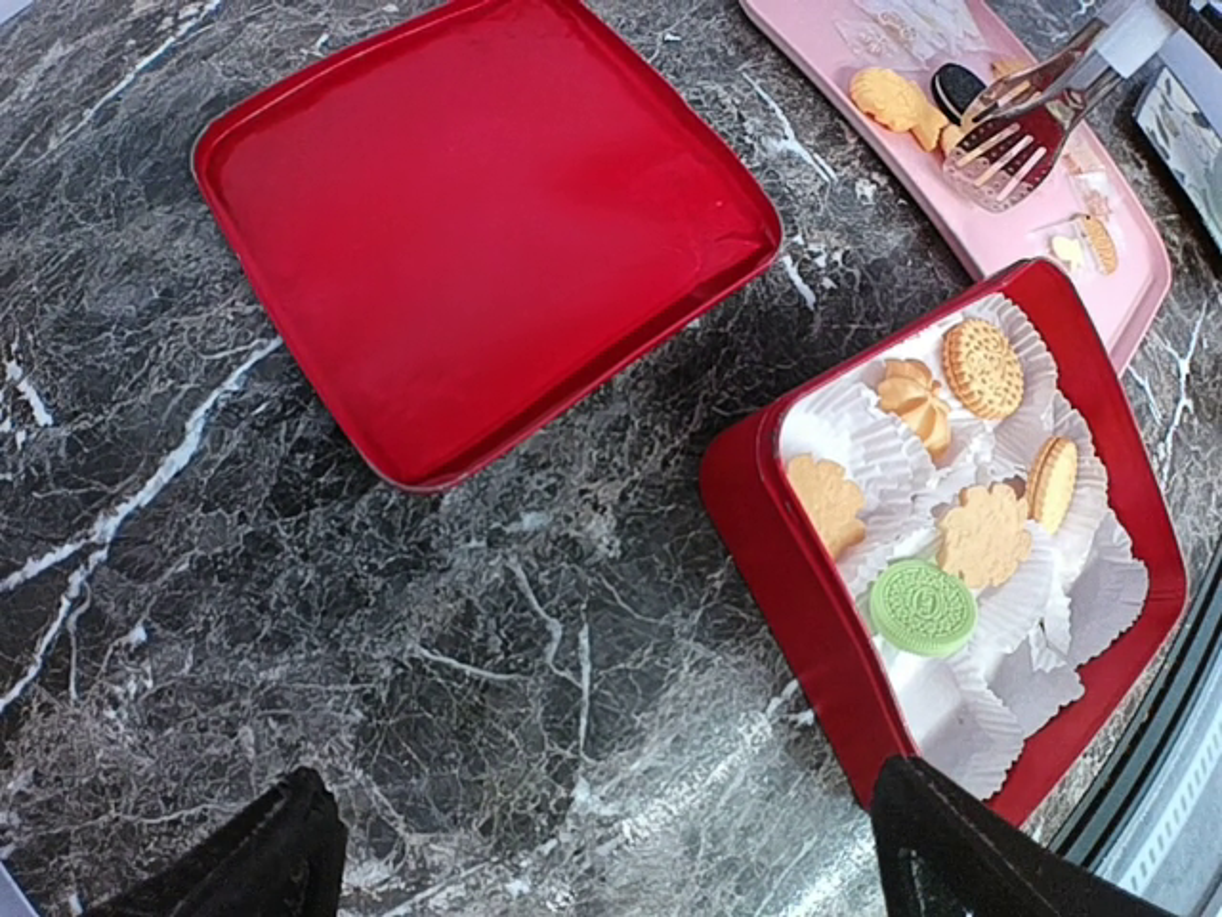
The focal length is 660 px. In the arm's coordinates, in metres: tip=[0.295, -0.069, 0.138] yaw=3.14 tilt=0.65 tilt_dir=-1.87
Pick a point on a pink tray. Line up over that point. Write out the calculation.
Pink tray: at (1121, 300)
Where the gripper would land: (528, 694)
Error right in the image ≈ 0.363 m
Error up in the image ≈ 0.190 m
Image right, in the arm's axes = (cos(yaw), sin(yaw)) = (cos(3.14), sin(3.14)) = (-1.000, 0.002)
Image up, in the arm's axes = (-sin(yaw), cos(yaw)) = (-0.002, -1.000)
Move = error right * image right + error up * image up = 0.363 * (-1.000, 0.002) + 0.190 * (-0.002, -1.000) = (-0.363, -0.189) m
New position = tip + move = (0.295, -0.069) + (-0.363, -0.189) = (-0.068, -0.258) m
Length of the move = sqrt((-0.363)^2 + (-0.189)^2) = 0.409 m
Lined up already (within 0.02 m)? 0.409 >= 0.02, so no
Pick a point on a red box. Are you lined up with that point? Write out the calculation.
Red box: at (778, 553)
Where the gripper would land: (528, 694)
Error right in the image ≈ 0.075 m
Error up in the image ≈ 0.045 m
Image right, in the arm's axes = (cos(yaw), sin(yaw)) = (cos(3.14), sin(3.14)) = (-1.000, 0.002)
Image up, in the arm's axes = (-sin(yaw), cos(yaw)) = (-0.002, -1.000)
Move = error right * image right + error up * image up = 0.075 * (-1.000, 0.002) + 0.045 * (-0.002, -1.000) = (-0.075, -0.045) m
New position = tip + move = (0.295, -0.069) + (-0.075, -0.045) = (0.220, -0.114) m
Length of the move = sqrt((-0.075)^2 + (-0.045)^2) = 0.087 m
Lined up (within 0.02 m)? 0.087 >= 0.02, so no
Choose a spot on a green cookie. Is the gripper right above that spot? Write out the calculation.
Green cookie: at (923, 606)
Where the gripper would land: (528, 694)
Error right in the image ≈ 0.146 m
Error up in the image ≈ 0.023 m
Image right, in the arm's axes = (cos(yaw), sin(yaw)) = (cos(3.14), sin(3.14)) = (-1.000, 0.002)
Image up, in the arm's axes = (-sin(yaw), cos(yaw)) = (-0.002, -1.000)
Move = error right * image right + error up * image up = 0.146 * (-1.000, 0.002) + 0.023 * (-0.002, -1.000) = (-0.146, -0.023) m
New position = tip + move = (0.295, -0.069) + (-0.146, -0.023) = (0.149, -0.092) m
Length of the move = sqrt((-0.146)^2 + (-0.023)^2) = 0.148 m
Lined up (within 0.02 m)? 0.148 >= 0.02, so no
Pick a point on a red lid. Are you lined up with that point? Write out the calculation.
Red lid: at (478, 209)
Where the gripper would land: (528, 694)
Error right in the image ≈ -0.021 m
Error up in the image ≈ 0.178 m
Image right, in the arm's axes = (cos(yaw), sin(yaw)) = (cos(3.14), sin(3.14)) = (-1.000, 0.002)
Image up, in the arm's axes = (-sin(yaw), cos(yaw)) = (-0.002, -1.000)
Move = error right * image right + error up * image up = -0.021 * (-1.000, 0.002) + 0.178 * (-0.002, -1.000) = (0.021, -0.178) m
New position = tip + move = (0.295, -0.069) + (0.021, -0.178) = (0.316, -0.247) m
Length of the move = sqrt(0.021^2 + (-0.178)^2) = 0.179 m
Lined up (within 0.02 m)? 0.179 >= 0.02, so no
